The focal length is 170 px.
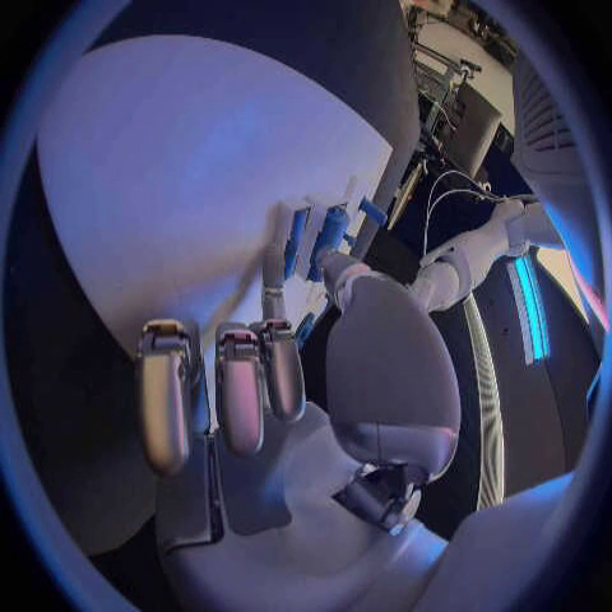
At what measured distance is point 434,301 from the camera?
0.943 ft

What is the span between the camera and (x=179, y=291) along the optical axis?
3.05 inches

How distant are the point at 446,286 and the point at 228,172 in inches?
15.52

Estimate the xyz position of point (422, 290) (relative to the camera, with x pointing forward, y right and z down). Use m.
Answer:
(0.296, 0.247, -0.024)

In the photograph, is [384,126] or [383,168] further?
[383,168]

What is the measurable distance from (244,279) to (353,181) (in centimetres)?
15.9

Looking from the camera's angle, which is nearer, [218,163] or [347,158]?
[218,163]

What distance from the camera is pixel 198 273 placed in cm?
8.3

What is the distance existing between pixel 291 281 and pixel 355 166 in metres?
0.127

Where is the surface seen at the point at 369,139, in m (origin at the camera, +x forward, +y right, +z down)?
(0.152, 0.078, -0.152)

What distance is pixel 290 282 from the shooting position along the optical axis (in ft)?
0.622

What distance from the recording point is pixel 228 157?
6.3 centimetres

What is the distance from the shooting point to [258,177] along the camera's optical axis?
0.082m

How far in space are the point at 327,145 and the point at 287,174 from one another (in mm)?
44

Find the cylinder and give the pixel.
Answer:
[329, 231]

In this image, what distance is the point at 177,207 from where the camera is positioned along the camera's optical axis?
5.6 centimetres

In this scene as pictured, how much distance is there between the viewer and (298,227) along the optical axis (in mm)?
116
